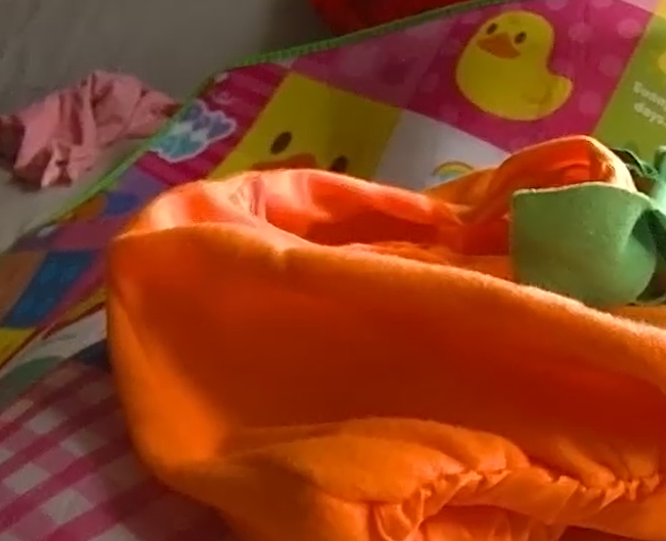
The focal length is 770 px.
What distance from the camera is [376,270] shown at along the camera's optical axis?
0.233 meters

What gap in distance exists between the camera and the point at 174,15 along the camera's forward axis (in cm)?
130.8

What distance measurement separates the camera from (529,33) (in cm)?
71.2

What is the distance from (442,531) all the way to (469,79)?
601mm

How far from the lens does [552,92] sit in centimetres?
69.6

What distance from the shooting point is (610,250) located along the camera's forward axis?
301 millimetres

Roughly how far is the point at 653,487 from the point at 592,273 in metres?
0.125

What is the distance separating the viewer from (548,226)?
29.9 centimetres

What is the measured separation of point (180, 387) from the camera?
0.885 feet

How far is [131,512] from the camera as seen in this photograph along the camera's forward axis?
0.775 ft

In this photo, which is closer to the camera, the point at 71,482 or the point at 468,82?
the point at 71,482

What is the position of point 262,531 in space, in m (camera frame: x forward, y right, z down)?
(0.200, -0.020, 0.070)

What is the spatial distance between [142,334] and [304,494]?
0.393 feet

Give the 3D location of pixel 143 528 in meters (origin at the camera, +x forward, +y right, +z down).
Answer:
(0.229, -0.062, 0.079)

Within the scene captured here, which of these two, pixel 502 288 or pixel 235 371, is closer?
pixel 502 288

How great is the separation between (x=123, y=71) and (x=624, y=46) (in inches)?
36.36

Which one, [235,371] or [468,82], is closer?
[235,371]

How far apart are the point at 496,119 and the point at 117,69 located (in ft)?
2.765

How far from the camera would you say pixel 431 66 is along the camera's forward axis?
2.500 ft

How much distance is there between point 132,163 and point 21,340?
33.3 cm

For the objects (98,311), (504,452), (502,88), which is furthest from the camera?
(502,88)

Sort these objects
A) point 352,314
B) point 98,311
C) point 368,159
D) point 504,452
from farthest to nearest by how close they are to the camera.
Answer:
point 368,159 > point 98,311 > point 352,314 > point 504,452

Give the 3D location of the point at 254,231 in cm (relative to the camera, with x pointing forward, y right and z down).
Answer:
(26.9, -2.8, -1.4)
